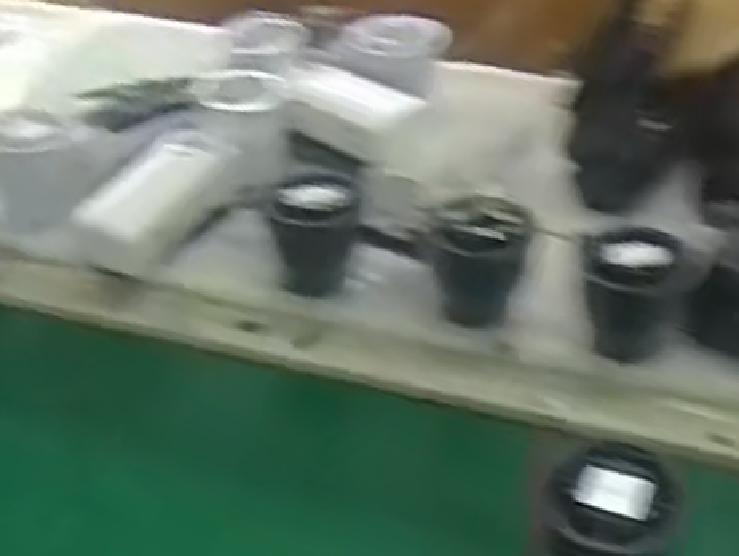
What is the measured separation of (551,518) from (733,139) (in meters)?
0.29

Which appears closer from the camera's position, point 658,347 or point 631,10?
point 658,347

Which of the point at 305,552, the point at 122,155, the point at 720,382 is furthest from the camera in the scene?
the point at 122,155

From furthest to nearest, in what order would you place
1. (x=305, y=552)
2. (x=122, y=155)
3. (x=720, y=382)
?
(x=122, y=155)
(x=720, y=382)
(x=305, y=552)

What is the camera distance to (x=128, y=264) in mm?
636

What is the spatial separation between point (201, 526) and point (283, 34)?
0.36 meters

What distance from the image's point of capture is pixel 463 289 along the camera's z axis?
597 mm

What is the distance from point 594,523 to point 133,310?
0.917 ft

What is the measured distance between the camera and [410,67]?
2.555 feet

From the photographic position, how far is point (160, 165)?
65.6 centimetres

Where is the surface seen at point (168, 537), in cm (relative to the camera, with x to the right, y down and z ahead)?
(-8.7, 11.2, 50.9)

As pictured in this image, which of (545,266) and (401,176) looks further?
(401,176)

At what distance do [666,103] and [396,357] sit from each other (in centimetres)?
23.2

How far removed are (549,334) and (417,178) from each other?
5.40 inches

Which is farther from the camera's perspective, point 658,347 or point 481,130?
point 481,130

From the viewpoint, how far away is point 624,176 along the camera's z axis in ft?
2.33

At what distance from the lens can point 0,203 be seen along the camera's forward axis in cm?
68.5

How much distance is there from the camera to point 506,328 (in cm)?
60.2

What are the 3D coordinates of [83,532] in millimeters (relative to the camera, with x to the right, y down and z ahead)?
(-122, 109, 499)

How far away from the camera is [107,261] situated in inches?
25.07

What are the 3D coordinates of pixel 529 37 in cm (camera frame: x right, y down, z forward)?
(14.9, -22.6, 113.0)

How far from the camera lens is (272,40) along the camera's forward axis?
0.76 meters

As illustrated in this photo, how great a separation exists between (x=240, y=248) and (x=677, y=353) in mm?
241
